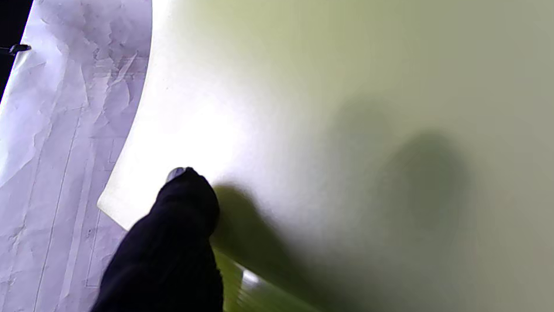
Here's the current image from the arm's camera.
Prompt: How far does the spot at column 88, row 60 lie from the point of view of this shot?
(A) 1.692 m (B) 0.806 m
Response: B

Prompt: How distant is the spot at column 88, row 60 from the spot at column 19, row 274?
(A) 0.249 m (B) 0.116 m (C) 0.536 m (D) 1.154 m
Response: C

Prompt: distance camera the spot at column 32, row 110
(A) 0.749 m (B) 0.360 m
Response: A

